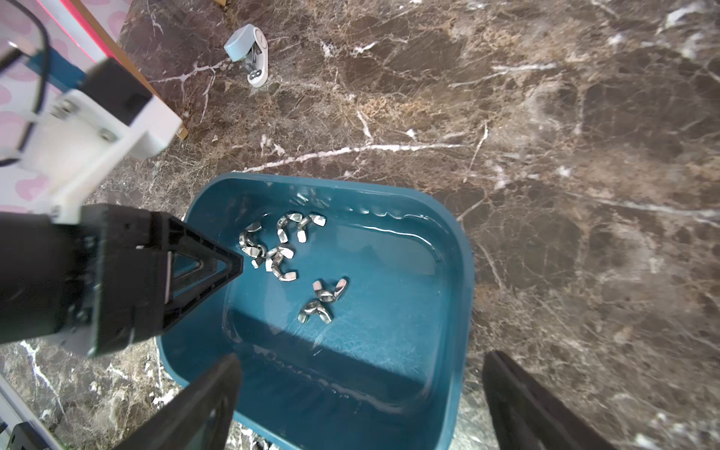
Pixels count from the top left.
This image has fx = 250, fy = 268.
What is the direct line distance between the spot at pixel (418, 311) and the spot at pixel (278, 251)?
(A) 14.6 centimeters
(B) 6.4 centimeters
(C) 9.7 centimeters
A
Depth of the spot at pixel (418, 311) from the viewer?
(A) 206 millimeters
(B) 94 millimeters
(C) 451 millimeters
A
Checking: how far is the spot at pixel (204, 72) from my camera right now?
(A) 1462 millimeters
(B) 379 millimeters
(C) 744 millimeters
B
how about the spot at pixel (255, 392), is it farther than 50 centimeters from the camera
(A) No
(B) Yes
A
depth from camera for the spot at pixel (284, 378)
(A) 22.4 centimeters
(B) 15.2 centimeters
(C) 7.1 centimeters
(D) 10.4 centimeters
A
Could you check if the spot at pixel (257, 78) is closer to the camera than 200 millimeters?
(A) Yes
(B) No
B
